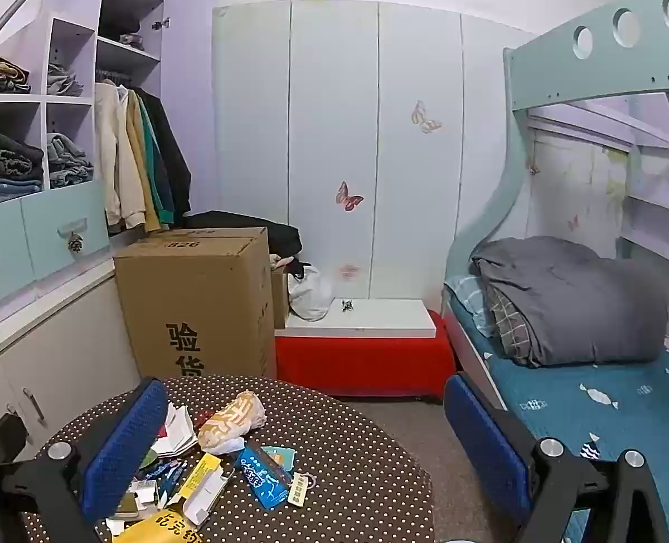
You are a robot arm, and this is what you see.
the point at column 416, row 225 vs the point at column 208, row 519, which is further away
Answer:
the point at column 416, row 225
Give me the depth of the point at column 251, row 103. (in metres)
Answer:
1.40 meters
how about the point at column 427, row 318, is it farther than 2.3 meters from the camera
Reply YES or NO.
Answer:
NO
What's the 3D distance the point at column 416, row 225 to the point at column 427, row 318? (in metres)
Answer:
0.43 meters
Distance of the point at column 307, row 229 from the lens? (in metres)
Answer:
1.60 meters
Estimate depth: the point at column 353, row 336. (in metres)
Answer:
1.42 meters
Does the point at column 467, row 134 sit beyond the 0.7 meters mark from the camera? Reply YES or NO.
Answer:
YES
